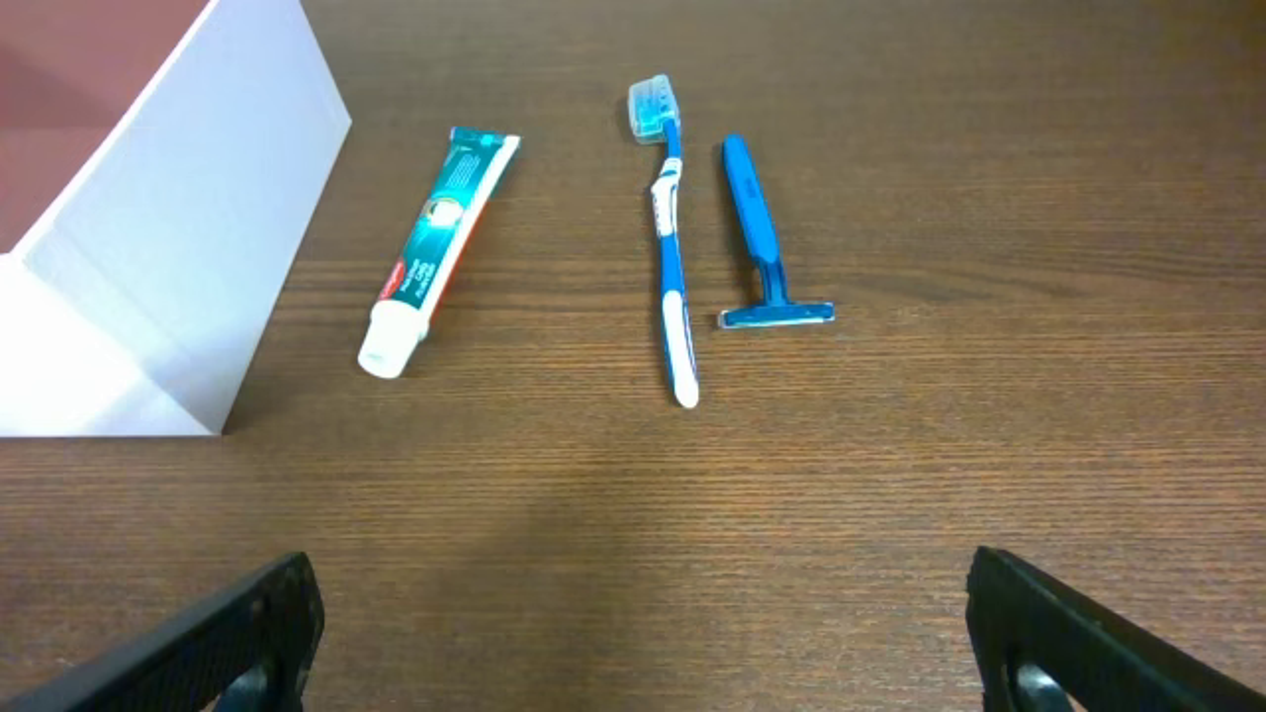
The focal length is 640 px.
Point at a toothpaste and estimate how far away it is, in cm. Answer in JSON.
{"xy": [481, 149], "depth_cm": 31.0}
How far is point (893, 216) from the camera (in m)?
0.289
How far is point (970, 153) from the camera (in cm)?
31.3
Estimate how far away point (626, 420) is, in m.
0.234
